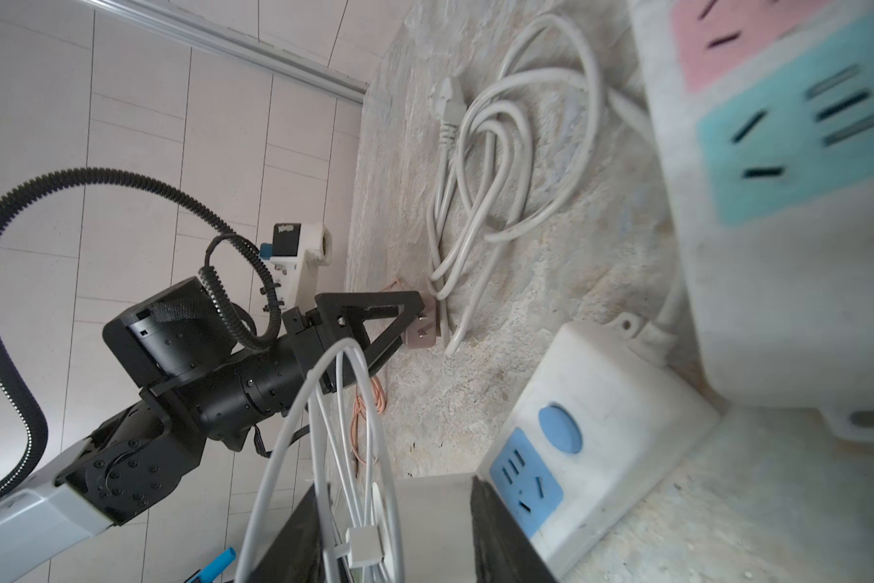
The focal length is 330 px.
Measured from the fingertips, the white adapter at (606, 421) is 7.9 cm away.
